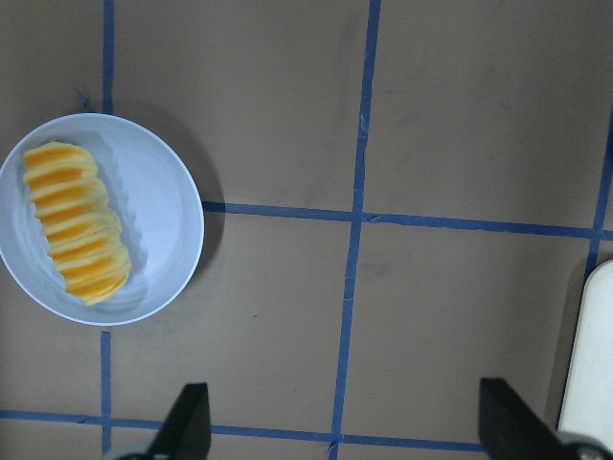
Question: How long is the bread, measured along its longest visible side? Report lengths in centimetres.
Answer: Around 15.2 cm long.

